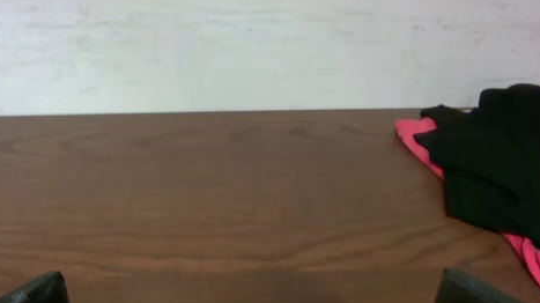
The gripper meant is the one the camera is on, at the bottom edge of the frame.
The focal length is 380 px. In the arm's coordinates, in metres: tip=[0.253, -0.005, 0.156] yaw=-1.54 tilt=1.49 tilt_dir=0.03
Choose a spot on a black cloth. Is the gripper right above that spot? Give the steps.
Black cloth: at (533, 170)
Where the gripper would land: below the picture
Gap right in the picture ≈ 0.291 m
Gap up in the picture ≈ 0.269 m
Picture right, in the arm's axes = (cos(yaw), sin(yaw)) = (cos(-1.54), sin(-1.54)) = (0.031, -1.000)
Picture up, in the arm's axes = (-sin(yaw), cos(yaw)) = (1.000, 0.031)
Move = gap right · picture right + gap up · picture up = 0.291 · (0.031, -1.000) + 0.269 · (1.000, 0.031) = (0.278, -0.283) m
Goal = tip + move = (0.253, -0.005) + (0.278, -0.283) = (0.531, -0.288) m
Distance to move = √(0.278² + (-0.283)²) = 0.397 m
Lined up (within 0.02 m)? 0.397 ≥ 0.02, so no
